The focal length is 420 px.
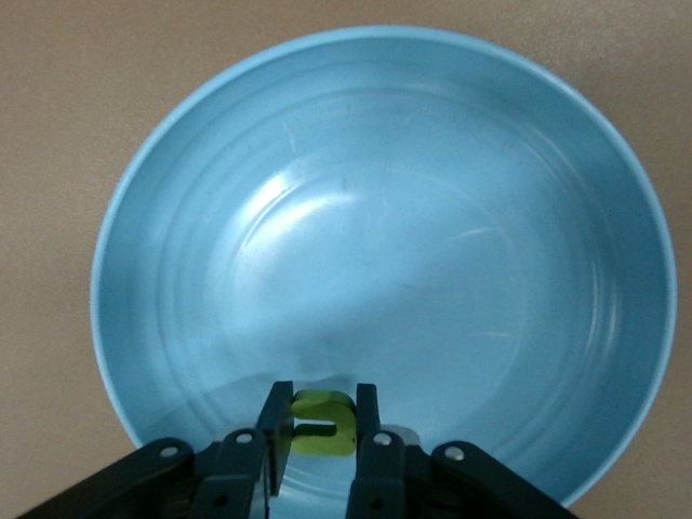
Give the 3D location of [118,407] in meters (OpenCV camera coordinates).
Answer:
(-0.084, 0.052, 0.151)

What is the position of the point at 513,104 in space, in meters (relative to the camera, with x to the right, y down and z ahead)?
(0.052, -0.051, 0.132)

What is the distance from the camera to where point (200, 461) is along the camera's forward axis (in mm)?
115

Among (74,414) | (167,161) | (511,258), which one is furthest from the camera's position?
(74,414)

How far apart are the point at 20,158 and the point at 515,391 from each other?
212mm

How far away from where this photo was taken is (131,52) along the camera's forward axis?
14.5 centimetres

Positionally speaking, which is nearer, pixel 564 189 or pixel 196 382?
pixel 564 189

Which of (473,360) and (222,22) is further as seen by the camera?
(473,360)

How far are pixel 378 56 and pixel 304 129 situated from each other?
0.035m

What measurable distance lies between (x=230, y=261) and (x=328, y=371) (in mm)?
59

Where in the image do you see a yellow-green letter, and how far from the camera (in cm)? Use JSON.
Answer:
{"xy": [345, 425], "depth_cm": 15.1}

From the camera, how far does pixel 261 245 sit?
158 mm

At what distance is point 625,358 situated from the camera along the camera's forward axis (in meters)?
0.151

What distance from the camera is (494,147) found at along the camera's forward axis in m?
0.144

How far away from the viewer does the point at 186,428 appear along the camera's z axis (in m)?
0.169

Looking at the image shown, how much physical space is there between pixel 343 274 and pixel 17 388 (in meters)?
0.152

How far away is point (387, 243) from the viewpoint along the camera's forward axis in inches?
6.19

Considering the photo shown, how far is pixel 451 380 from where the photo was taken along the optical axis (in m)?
0.171
